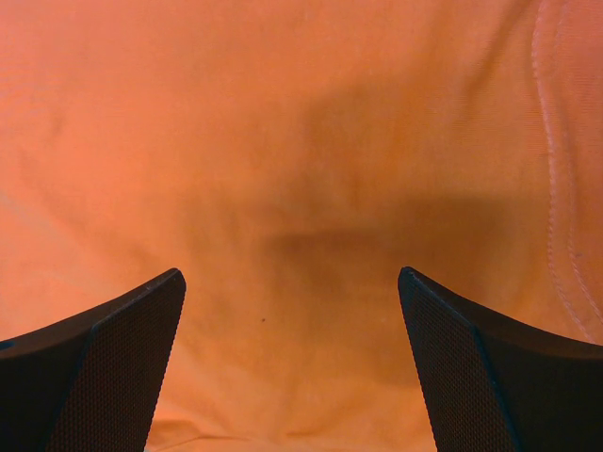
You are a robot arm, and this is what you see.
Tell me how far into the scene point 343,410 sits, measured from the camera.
205 mm.

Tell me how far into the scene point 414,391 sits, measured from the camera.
188 mm.

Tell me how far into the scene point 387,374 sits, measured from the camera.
190 mm.

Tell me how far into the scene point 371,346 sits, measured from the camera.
188 mm.

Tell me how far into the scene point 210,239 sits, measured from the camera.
200 mm.

